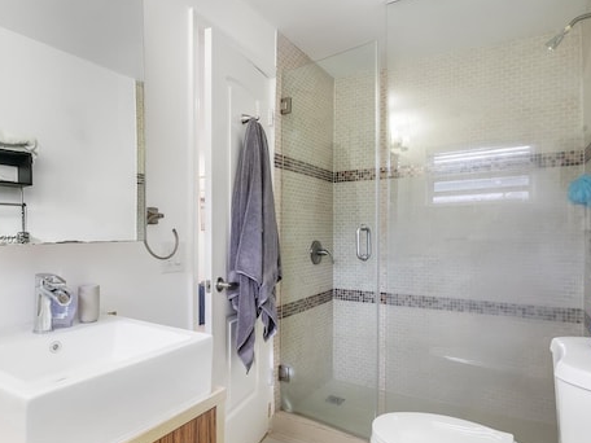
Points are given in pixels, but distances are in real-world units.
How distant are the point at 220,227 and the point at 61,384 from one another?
45.2 inches

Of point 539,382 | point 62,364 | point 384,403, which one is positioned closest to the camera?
point 62,364

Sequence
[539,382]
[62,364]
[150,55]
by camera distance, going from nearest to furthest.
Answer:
[62,364]
[150,55]
[539,382]

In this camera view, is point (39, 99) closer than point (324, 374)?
Yes

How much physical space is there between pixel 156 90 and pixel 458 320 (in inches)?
78.1

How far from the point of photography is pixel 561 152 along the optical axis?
6.70ft

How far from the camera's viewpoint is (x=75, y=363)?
3.48ft

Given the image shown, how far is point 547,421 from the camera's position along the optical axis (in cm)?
199

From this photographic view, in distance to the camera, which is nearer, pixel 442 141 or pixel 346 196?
pixel 442 141

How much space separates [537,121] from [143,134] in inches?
76.4

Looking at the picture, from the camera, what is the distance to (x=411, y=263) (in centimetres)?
236

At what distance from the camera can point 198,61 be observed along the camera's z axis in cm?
173

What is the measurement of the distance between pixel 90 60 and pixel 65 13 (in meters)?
0.14

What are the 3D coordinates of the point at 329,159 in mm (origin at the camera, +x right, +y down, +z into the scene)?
(230, -423, 2722)

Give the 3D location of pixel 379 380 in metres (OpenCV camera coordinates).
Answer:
(0.53, 1.03, 2.47)

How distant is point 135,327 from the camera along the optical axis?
1.14 metres

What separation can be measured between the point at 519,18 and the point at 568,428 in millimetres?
1929

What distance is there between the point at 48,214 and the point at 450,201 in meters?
1.97

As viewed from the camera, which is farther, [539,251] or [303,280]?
[303,280]

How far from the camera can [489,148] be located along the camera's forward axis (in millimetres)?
2178

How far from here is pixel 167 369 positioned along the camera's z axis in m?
0.88

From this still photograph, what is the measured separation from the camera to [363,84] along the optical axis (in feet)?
8.21

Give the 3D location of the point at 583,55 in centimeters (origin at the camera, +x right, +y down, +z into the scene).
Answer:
(138, -80, 198)
